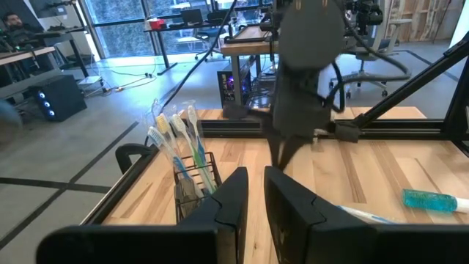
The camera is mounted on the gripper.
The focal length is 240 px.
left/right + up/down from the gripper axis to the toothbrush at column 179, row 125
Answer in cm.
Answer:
10.4 cm to the left and 6.5 cm down
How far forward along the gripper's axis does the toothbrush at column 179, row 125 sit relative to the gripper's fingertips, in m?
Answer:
Approx. 0.277 m
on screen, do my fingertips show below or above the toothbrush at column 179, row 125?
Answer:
Below
